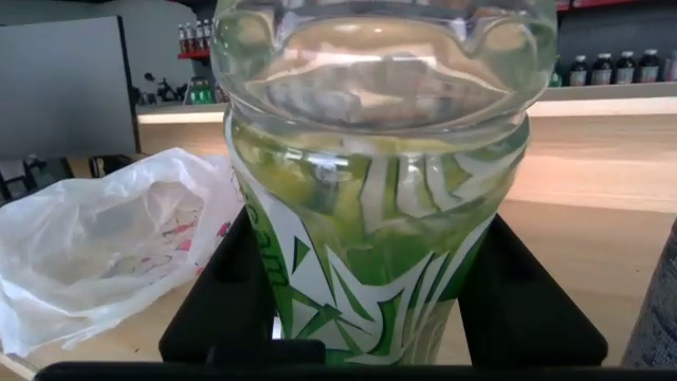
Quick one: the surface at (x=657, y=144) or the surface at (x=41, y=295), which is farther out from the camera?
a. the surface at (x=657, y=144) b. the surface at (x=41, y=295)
a
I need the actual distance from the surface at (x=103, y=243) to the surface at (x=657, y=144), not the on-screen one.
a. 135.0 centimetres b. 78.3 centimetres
b
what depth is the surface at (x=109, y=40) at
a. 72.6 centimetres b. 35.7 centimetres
a
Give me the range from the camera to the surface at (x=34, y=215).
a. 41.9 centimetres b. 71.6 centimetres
a
